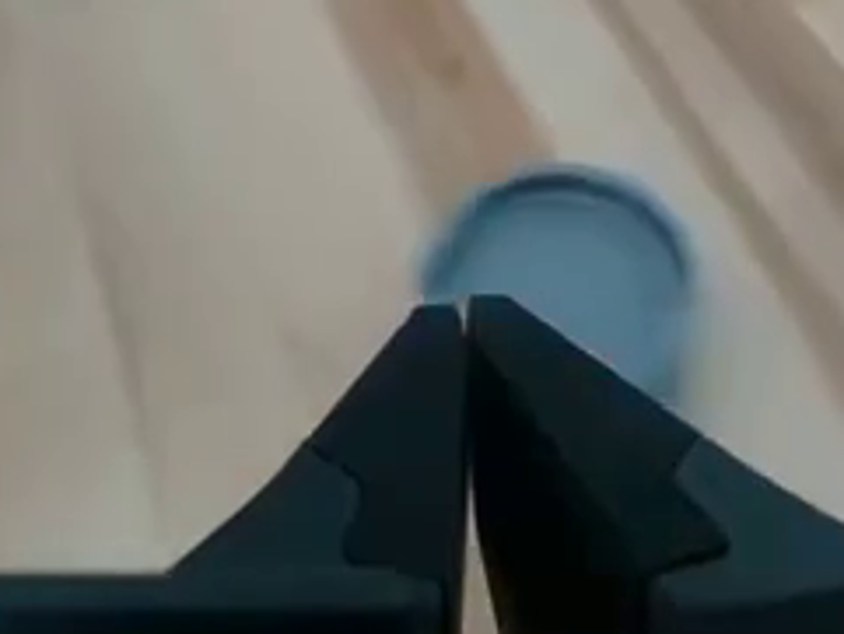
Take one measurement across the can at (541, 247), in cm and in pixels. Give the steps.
Physical size ≈ 6.0 cm
Edge pixels: (456, 211), (691, 312)
Size in pixels = √((691 - 456)² + (312 - 211)²) = 256 px
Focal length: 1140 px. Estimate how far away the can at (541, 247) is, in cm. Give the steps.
Depth = focal length · physical size / size in pixels = 1140 · 6.0 / 256 = 26.7 cm
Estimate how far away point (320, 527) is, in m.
0.063
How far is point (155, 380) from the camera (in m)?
0.304
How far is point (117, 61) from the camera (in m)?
0.378
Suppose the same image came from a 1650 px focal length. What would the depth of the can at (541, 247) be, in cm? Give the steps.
Depth = focal length · physical size / size in pixels = 1650 · 6.0 / 256 = 38.7 cm
